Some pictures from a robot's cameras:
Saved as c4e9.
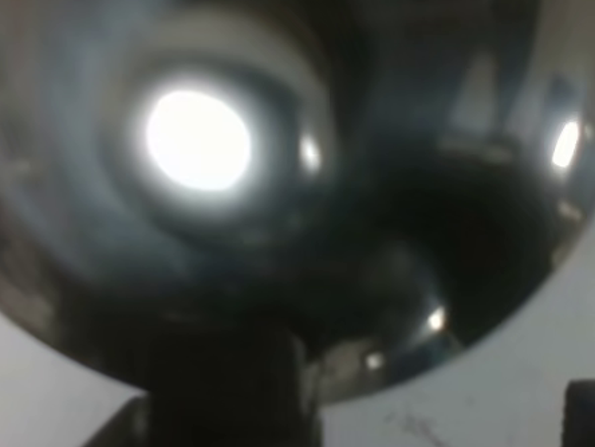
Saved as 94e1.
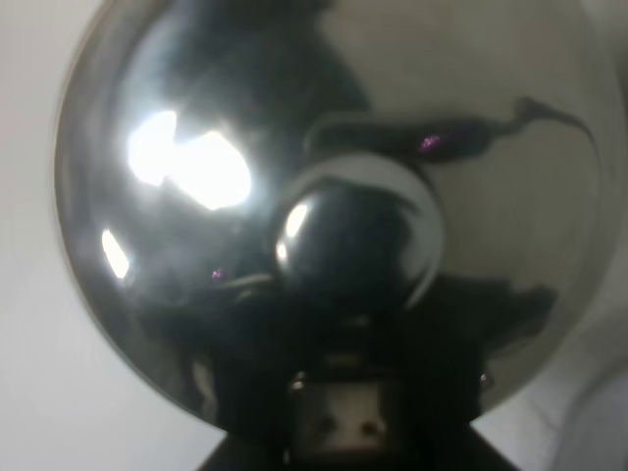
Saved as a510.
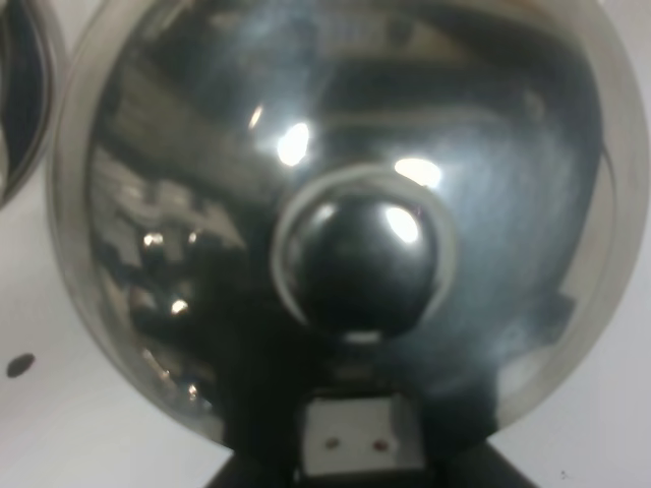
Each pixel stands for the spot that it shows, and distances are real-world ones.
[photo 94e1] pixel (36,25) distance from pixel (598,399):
226 mm
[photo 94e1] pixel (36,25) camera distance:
205 mm
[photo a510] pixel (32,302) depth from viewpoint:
199 mm
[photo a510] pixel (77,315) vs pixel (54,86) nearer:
pixel (54,86)
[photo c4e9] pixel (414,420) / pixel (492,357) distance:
24 mm
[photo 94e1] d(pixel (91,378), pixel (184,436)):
40 mm
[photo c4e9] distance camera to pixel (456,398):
187 mm
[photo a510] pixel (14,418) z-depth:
226 mm
